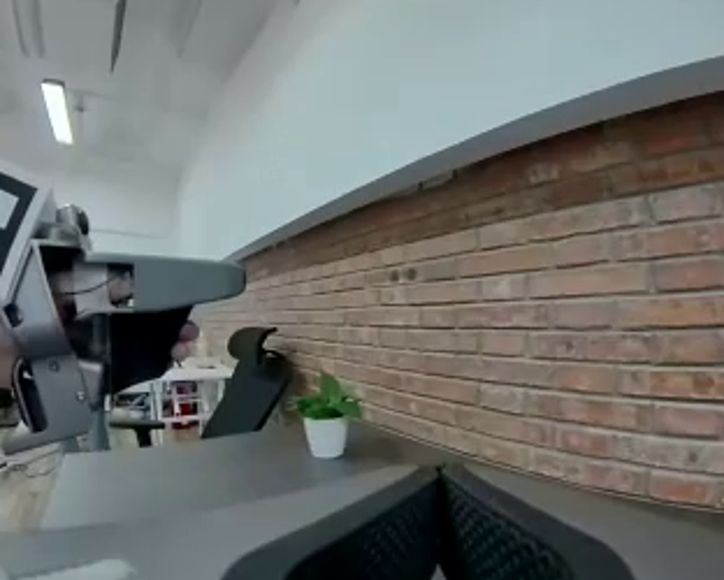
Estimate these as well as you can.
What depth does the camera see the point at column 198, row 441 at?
The camera is 33.6 in from the point at column 198, row 441.
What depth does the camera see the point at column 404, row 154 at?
The camera is 29.4 in from the point at column 404, row 154.
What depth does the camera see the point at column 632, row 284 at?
The camera is 17.9 in from the point at column 632, row 284.
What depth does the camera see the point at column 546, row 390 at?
The camera is 22.5 in from the point at column 546, row 390.
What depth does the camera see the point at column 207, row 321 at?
The camera is 114.7 in from the point at column 207, row 321.
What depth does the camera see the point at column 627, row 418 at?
The camera is 17.4 in from the point at column 627, row 418.
